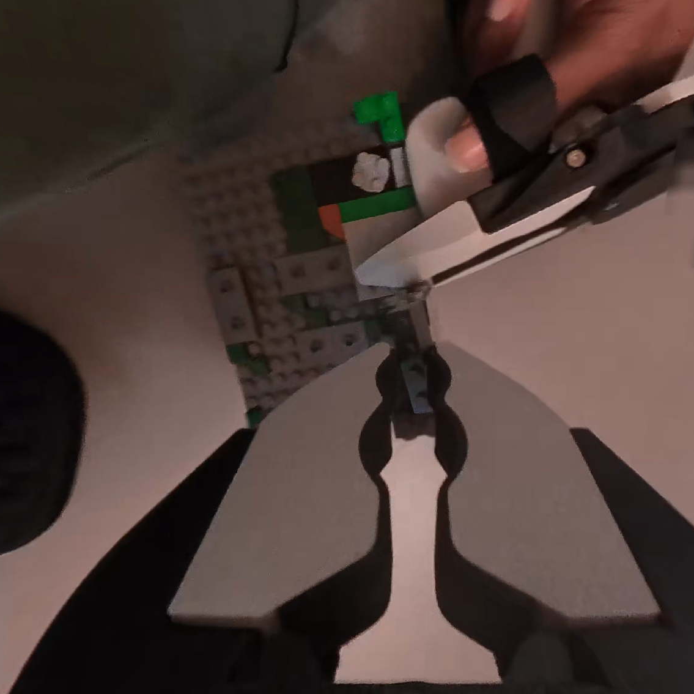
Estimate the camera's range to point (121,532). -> 284 mm
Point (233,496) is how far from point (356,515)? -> 21 mm
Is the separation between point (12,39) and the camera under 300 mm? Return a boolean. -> true
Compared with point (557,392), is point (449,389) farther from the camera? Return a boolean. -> false
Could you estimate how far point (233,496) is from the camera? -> 83 mm
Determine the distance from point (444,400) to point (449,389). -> 5 mm
